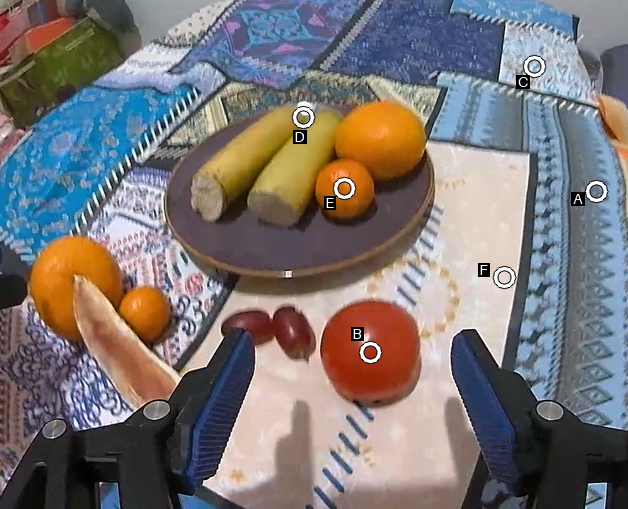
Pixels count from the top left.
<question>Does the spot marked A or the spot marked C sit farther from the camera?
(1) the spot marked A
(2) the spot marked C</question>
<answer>(2)</answer>
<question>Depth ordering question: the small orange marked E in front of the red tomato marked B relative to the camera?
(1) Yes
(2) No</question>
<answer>(2)</answer>
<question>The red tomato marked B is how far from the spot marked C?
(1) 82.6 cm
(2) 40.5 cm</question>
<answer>(2)</answer>
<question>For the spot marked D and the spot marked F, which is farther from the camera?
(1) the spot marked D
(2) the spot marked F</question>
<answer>(1)</answer>
